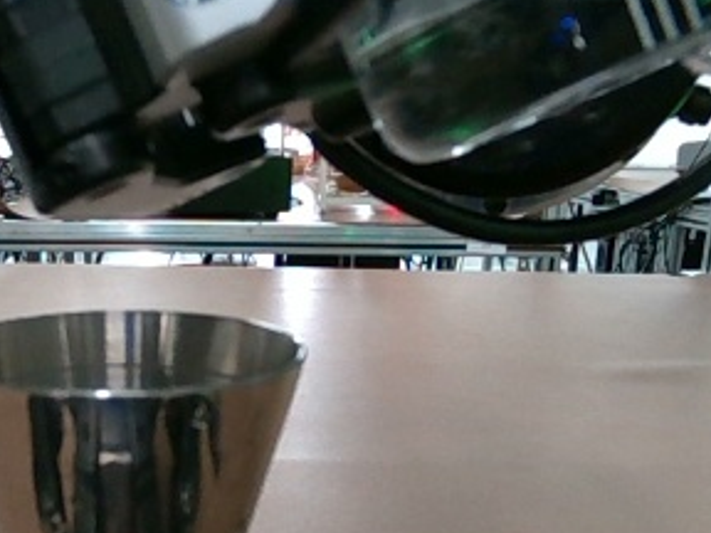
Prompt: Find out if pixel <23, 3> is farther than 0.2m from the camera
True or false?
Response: false

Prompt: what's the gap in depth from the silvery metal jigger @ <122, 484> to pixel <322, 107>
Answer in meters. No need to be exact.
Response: 0.07m

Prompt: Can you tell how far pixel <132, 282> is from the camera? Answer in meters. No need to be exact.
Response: 1.16m

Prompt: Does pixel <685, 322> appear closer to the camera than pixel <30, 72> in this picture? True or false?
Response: false

